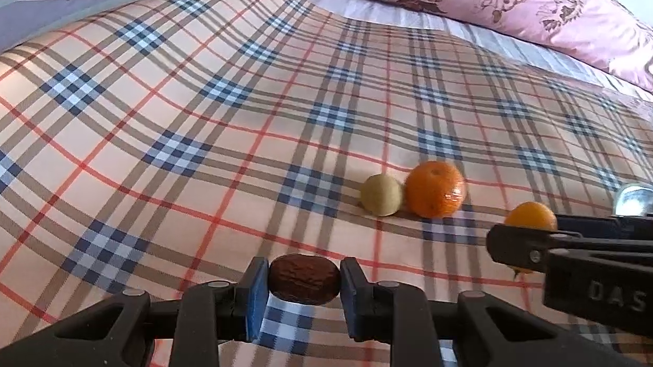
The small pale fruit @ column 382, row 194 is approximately 2.8 cm in width.
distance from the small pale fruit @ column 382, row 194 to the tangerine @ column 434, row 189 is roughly 3.5 cm
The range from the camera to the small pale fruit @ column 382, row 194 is 25.0 cm.
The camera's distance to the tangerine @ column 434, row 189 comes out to 24.8 cm.
